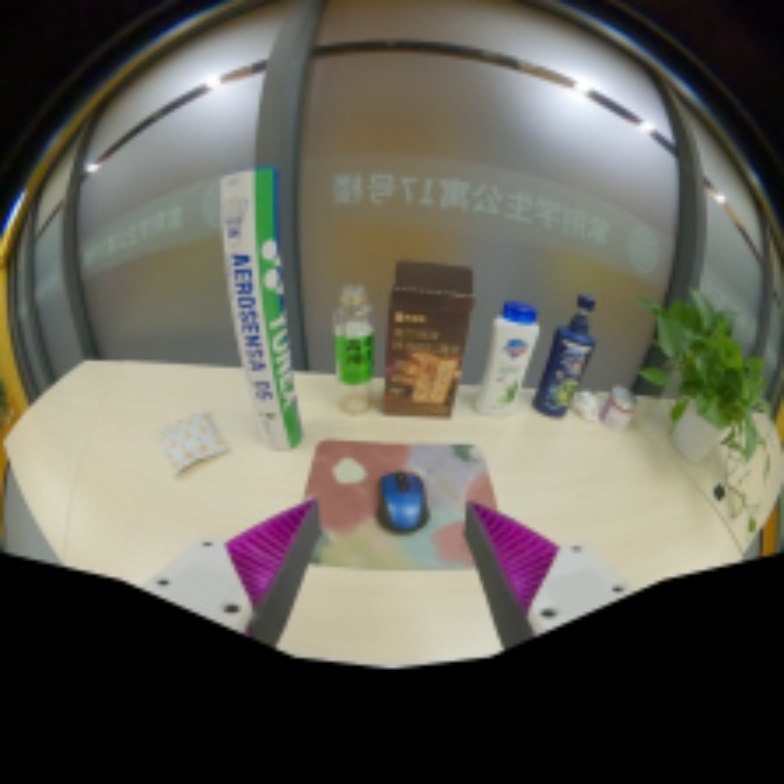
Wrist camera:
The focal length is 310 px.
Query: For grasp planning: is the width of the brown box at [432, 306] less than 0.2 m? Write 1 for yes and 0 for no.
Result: 1
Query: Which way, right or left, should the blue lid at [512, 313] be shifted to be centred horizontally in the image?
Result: left
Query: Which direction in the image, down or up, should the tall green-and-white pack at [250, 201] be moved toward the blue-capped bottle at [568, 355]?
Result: down
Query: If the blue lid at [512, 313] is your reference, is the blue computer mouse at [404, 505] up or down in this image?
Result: down
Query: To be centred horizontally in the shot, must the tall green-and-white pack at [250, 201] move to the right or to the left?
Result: right
